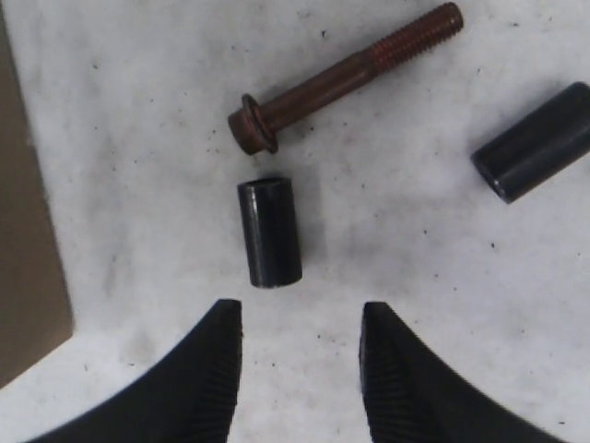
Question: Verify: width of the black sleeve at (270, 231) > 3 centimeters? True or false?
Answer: false

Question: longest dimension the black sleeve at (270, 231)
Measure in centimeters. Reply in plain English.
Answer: In the real world, the longest dimension of the black sleeve at (270, 231) is about 3.4 centimeters.

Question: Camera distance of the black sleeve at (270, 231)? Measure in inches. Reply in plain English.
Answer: The estimated depth of the black sleeve at (270, 231) from the camera is 5.6 inches.

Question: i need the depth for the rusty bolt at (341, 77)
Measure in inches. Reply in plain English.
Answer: Seen from the camera, the rusty bolt at (341, 77) lies at a depth of 5.3 inches.

